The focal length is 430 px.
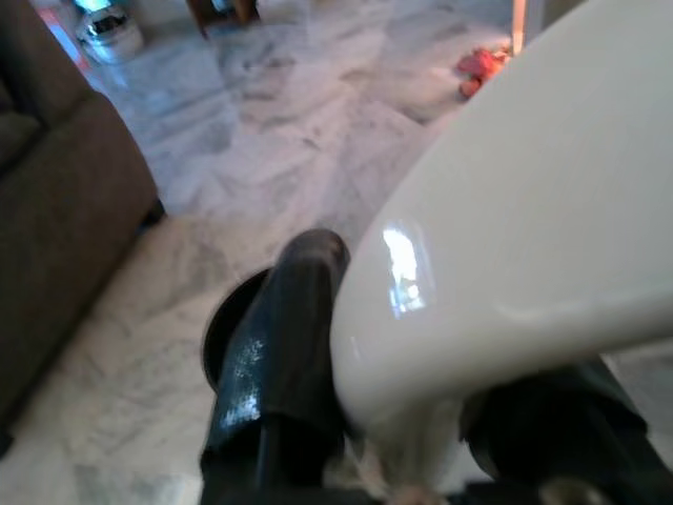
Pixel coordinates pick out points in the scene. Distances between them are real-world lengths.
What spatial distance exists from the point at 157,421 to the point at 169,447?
72 millimetres

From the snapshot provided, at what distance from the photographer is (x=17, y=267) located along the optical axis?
93.2 cm

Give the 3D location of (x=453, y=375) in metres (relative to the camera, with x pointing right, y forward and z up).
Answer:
(0.017, 0.062, -0.018)

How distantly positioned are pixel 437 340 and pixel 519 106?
0.115 feet

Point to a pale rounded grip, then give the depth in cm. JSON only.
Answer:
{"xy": [526, 242], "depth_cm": 5.6}

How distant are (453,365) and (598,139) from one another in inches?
1.39

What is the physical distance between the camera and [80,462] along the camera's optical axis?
93.5cm

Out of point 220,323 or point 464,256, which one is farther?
point 220,323

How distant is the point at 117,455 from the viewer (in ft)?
3.034

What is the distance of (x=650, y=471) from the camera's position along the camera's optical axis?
2.68 inches

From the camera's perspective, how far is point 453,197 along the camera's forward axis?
2.51 inches

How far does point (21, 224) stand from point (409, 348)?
44.03 inches

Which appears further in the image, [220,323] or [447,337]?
[220,323]

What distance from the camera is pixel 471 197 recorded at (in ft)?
0.202

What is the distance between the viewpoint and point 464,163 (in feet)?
0.209

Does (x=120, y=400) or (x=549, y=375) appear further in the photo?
(x=120, y=400)

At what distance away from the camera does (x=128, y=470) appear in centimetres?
89.9

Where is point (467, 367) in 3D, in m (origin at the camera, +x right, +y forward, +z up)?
(0.018, 0.060, -0.017)
